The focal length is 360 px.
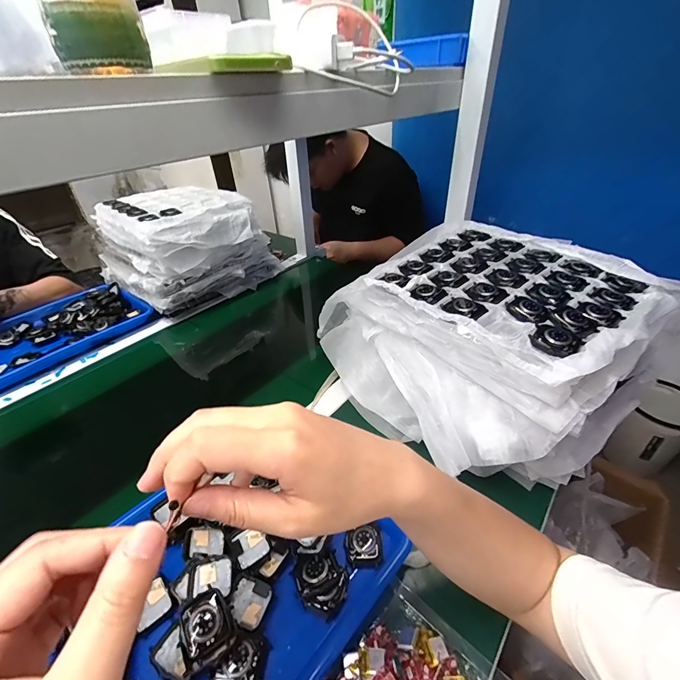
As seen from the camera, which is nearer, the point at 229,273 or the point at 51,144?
the point at 51,144

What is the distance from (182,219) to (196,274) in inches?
4.40

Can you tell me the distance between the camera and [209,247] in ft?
2.459

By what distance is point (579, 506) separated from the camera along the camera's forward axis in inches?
32.35

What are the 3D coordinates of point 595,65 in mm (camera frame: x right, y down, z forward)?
(308, -331, 427)

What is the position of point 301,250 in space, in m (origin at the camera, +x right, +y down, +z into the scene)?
(-0.104, -0.240, 0.953)

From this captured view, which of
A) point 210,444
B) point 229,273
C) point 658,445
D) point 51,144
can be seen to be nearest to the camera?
point 210,444

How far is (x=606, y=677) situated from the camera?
0.748 feet

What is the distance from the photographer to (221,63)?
0.918 feet

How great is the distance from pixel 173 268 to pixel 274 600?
24.20 inches

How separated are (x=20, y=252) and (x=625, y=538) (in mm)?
1559

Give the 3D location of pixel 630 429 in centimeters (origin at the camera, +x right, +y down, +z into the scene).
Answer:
(78.1, 24.2, 95.4)

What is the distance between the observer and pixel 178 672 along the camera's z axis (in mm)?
285

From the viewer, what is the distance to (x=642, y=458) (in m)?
1.000

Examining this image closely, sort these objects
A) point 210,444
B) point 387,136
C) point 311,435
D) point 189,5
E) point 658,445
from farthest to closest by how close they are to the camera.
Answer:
point 189,5 → point 387,136 → point 658,445 → point 311,435 → point 210,444

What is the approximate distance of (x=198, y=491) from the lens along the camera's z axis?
17.6 centimetres

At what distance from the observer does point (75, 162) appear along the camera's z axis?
451mm

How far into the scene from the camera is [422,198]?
39.67 inches

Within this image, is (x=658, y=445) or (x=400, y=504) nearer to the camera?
(x=400, y=504)

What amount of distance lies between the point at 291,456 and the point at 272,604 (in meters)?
0.244

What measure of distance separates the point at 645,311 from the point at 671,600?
0.274 m

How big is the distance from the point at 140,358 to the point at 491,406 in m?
1.118

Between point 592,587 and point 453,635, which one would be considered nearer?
point 592,587
